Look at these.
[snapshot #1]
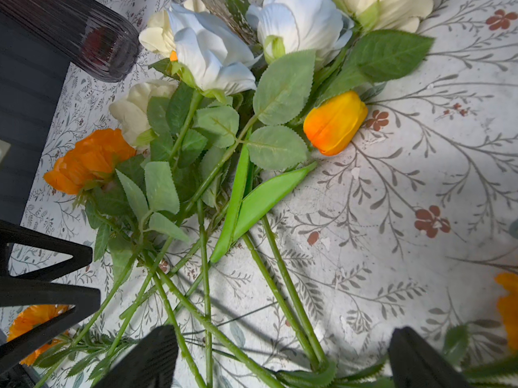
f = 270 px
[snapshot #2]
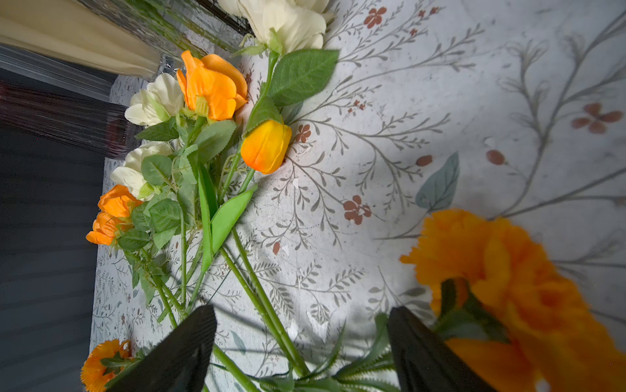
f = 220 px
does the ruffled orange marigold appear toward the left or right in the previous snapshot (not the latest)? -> left
